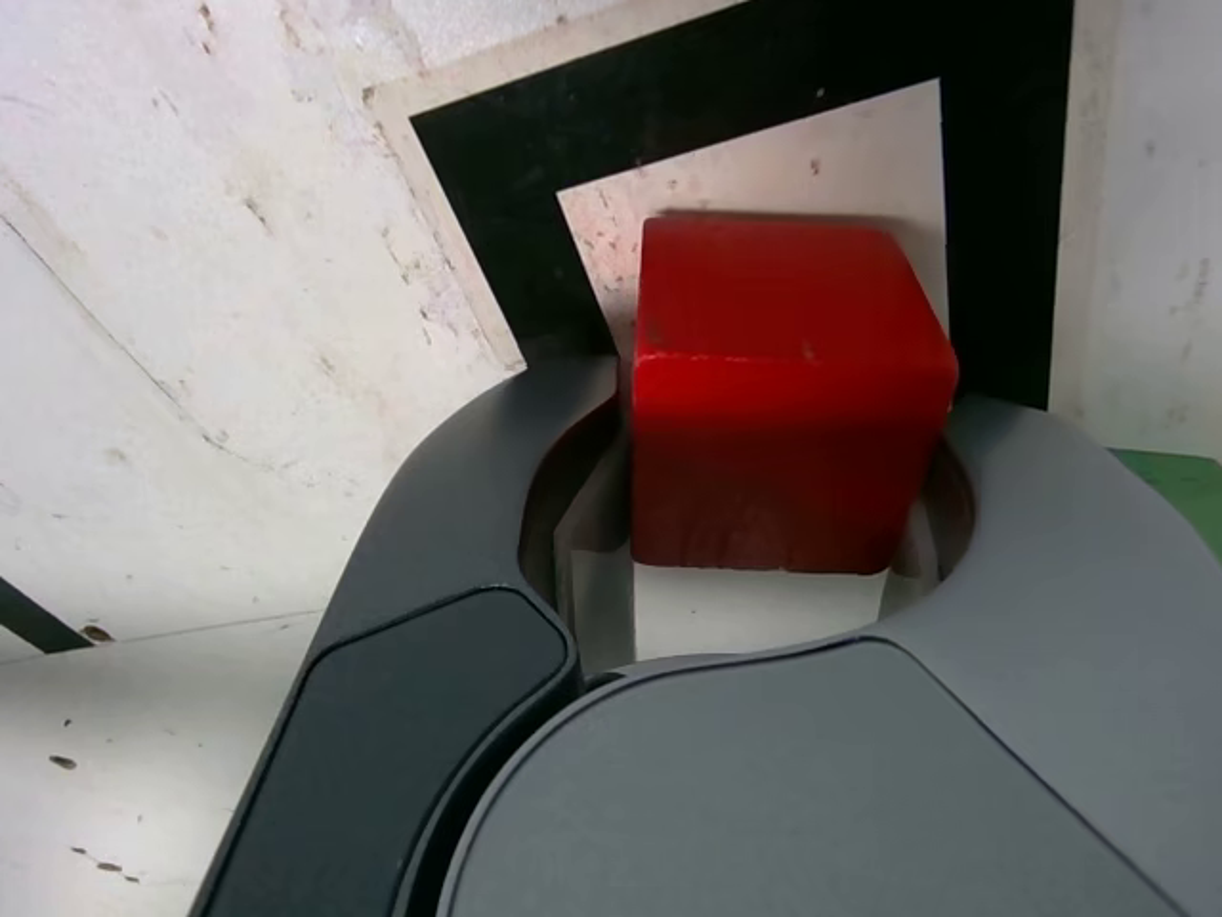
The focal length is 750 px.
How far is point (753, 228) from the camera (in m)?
0.12
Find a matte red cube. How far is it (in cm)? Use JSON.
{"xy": [795, 371], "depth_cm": 8.9}
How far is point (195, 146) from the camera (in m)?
0.12
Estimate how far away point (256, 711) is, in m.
0.25
